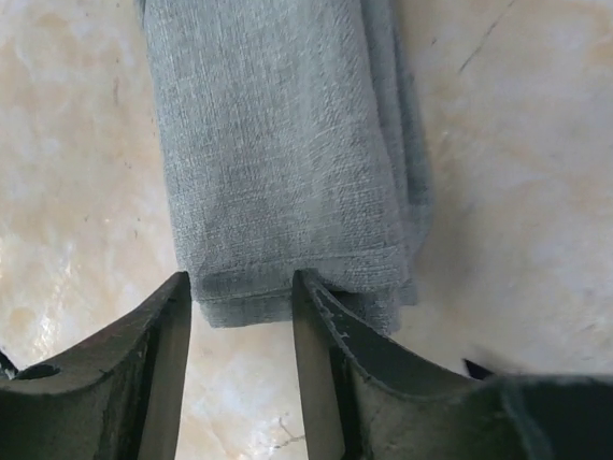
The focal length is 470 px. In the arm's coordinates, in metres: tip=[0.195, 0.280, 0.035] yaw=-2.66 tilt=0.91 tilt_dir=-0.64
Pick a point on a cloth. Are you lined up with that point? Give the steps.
Cloth: at (299, 176)
Where the gripper would land if it went straight down: (249, 278)
Error right in the image ≈ 0.018 m
Error up in the image ≈ 0.034 m
Image right, in the arm's axes = (cos(yaw), sin(yaw)) = (cos(-2.66), sin(-2.66)) = (-0.886, -0.463)
Image up, in the arm's axes = (-sin(yaw), cos(yaw)) = (0.463, -0.886)
Move = error right × image right + error up × image up = 0.018 × (-0.886, -0.463) + 0.034 × (0.463, -0.886) = (0.000, -0.038) m
Goal = tip + move = (0.195, 0.280) + (0.000, -0.038) = (0.195, 0.242) m
Length of the move = √(0.000² + (-0.038)²) = 0.038 m
Lined up (within 0.02 m)? 0.038 ≥ 0.02, so no
